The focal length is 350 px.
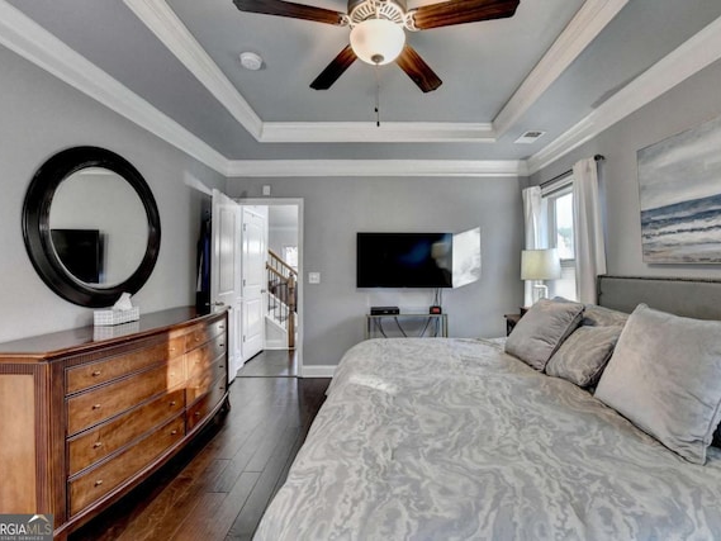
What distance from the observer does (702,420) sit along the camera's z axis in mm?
1075

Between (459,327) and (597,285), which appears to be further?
(459,327)

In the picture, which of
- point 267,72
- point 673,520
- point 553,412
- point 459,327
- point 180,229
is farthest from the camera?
point 459,327

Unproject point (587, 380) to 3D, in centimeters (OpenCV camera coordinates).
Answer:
(111, 54, 164)

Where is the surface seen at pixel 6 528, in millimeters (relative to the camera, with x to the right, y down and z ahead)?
(-1525, 1120, 1583)

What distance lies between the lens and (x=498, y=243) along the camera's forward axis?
4126 mm

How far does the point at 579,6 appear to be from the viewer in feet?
6.13

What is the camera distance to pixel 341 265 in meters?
4.20

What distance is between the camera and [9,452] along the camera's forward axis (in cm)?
158

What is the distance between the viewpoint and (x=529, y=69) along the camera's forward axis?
2.47m

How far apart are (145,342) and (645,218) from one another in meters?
3.24

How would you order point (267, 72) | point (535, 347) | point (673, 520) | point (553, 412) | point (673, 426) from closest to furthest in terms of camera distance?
1. point (673, 520)
2. point (673, 426)
3. point (553, 412)
4. point (535, 347)
5. point (267, 72)

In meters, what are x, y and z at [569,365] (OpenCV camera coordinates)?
(1.09, 0.50, 1.75)

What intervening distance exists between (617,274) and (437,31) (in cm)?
216

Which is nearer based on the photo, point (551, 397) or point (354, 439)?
point (354, 439)

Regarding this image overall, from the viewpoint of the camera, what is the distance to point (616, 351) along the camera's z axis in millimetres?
1519

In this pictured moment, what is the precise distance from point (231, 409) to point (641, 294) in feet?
11.2

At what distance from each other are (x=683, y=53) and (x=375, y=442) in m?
2.69

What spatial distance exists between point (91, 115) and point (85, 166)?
0.37 meters

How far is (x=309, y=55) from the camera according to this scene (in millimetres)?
2380

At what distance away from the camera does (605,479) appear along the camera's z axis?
908 mm

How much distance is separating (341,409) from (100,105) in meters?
2.59

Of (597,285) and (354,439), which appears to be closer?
(354,439)
